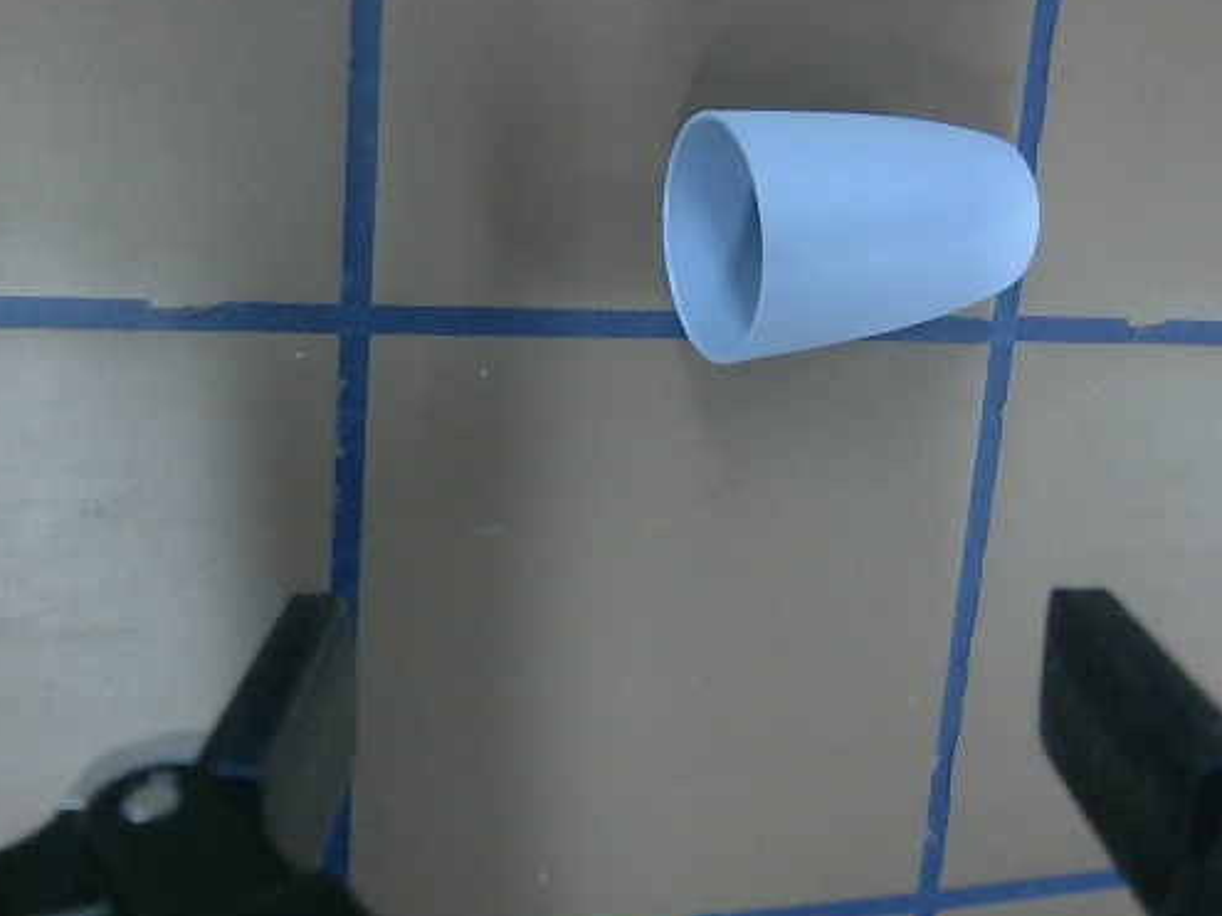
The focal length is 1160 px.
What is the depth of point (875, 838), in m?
0.47
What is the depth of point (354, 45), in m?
0.36
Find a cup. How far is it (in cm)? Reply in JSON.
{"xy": [820, 228], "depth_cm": 33.6}
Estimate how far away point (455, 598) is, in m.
0.41
